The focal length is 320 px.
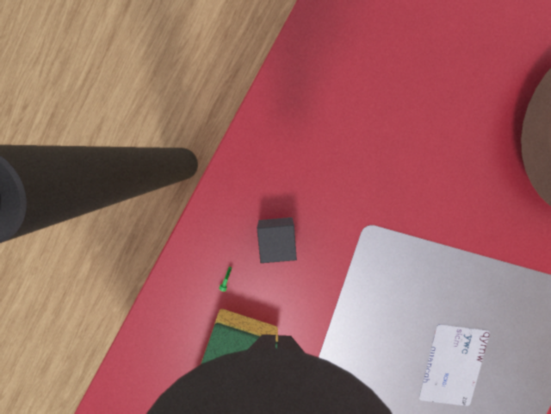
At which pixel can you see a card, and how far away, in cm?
[454,365], 32.5 cm

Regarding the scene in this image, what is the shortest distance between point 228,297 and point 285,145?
0.511 ft

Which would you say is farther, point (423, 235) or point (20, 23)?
point (20, 23)

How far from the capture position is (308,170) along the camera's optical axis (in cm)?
29.2

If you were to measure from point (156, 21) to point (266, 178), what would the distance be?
30.35 inches

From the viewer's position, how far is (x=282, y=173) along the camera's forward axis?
29.3 cm

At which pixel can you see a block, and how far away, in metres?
(276,240), 0.271 metres

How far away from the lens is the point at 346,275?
1.016 ft

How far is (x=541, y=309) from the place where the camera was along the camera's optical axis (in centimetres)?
31.6

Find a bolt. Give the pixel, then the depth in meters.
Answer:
[224,285], 0.305 meters

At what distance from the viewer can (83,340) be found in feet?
3.269

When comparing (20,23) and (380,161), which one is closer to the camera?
(380,161)

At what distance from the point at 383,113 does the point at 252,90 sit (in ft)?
0.384

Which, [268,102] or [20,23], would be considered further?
[20,23]

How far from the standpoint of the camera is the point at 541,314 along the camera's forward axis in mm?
317

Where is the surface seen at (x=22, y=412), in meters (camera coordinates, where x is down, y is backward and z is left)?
(0.667, -1.041, 0.821)

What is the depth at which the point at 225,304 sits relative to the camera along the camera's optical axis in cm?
31.5

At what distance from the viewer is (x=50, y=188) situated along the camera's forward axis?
1.010ft

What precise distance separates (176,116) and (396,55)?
719 mm

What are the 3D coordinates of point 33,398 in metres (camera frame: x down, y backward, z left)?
(0.617, -1.032, 0.781)
